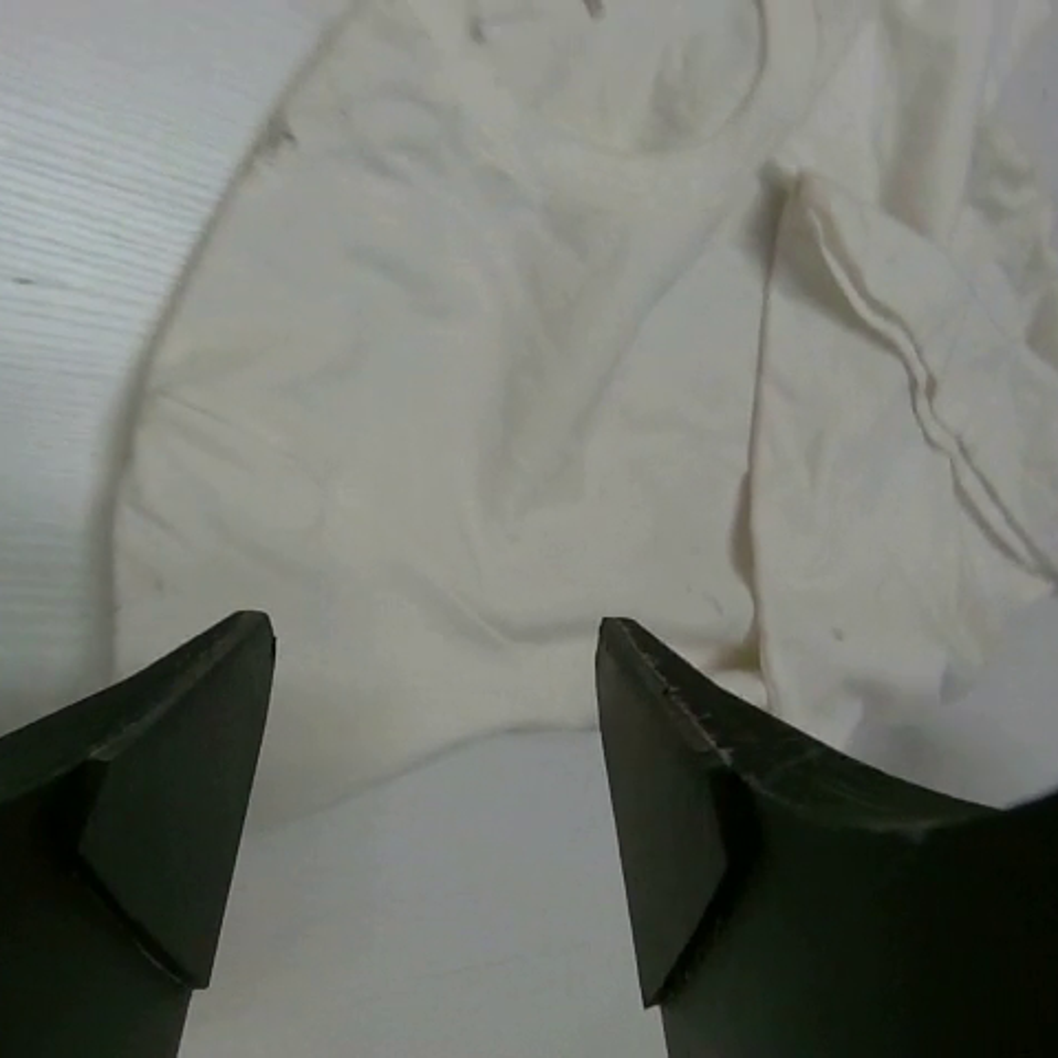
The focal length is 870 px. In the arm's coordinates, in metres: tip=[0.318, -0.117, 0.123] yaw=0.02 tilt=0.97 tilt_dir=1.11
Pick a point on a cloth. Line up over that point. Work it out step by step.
Cloth: at (501, 384)
Where the gripper would land: (223, 576)
Offset right in the image ≈ 0.093 m
Offset up in the image ≈ 0.059 m
Image right, in the arm's axes = (cos(yaw), sin(yaw)) = (cos(0.02), sin(0.02)) = (1.000, 0.020)
Image up, in the arm's axes = (-sin(yaw), cos(yaw)) = (-0.020, 1.000)
Move = offset right × image right + offset up × image up = 0.093 × (1.000, 0.020) + 0.059 × (-0.020, 1.000) = (0.092, 0.061) m
Goal = tip + move = (0.318, -0.117) + (0.092, 0.061) = (0.410, -0.056) m
Length of the move = √(0.092² + 0.061²) = 0.110 m
Lined up already (within 0.02 m)? 0.110 ≥ 0.02, so no
